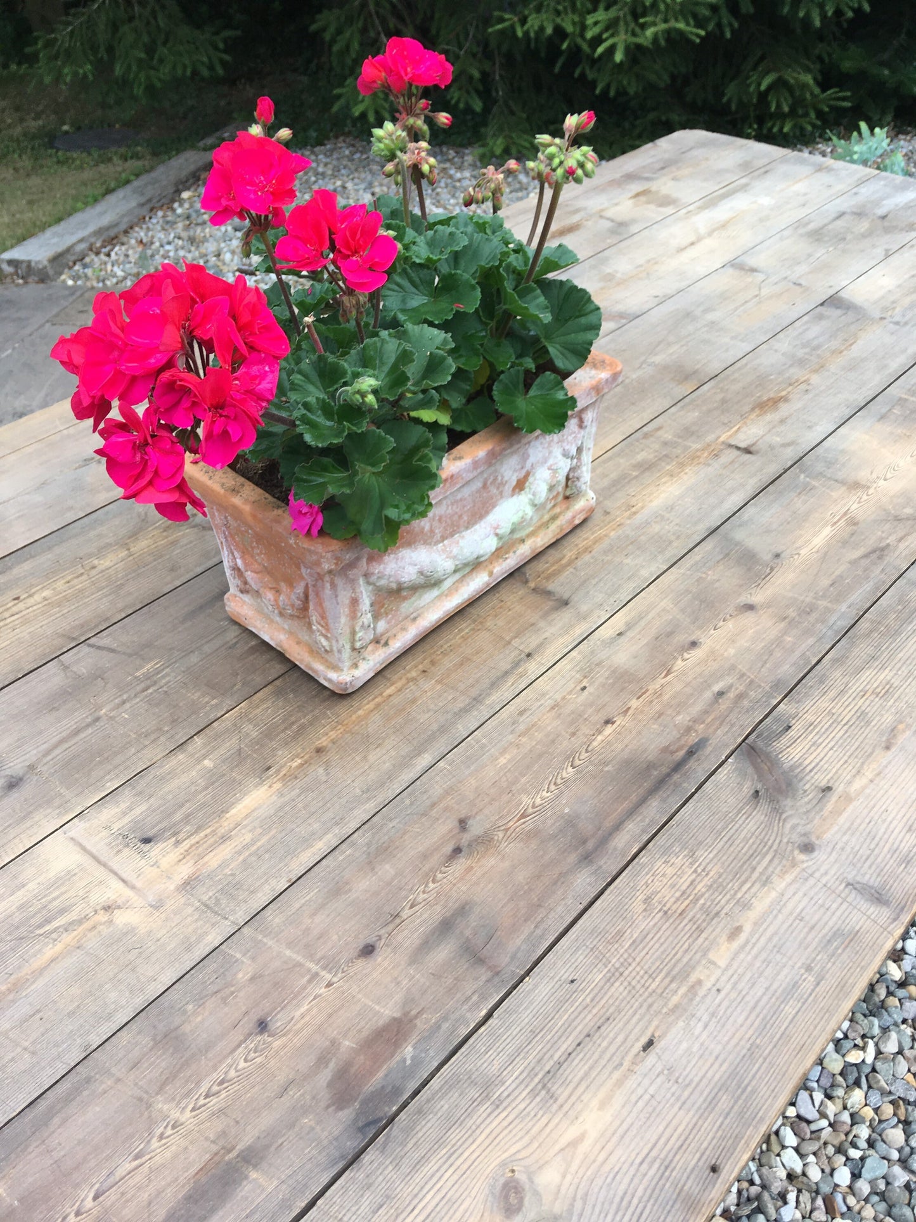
In real life, the planter rim is about 363 mm long.
The estimated width of the geranium plant is 448 mm.
Seen from the camera, the rectangular clay pot lies at a depth of 1190 mm.
The camera sees the planter rim at a depth of 1158 mm.
The segment joining the geranium plant located at column 340, row 326 and the rectangular clay pot located at column 429, row 553 has a length of 209 mm.
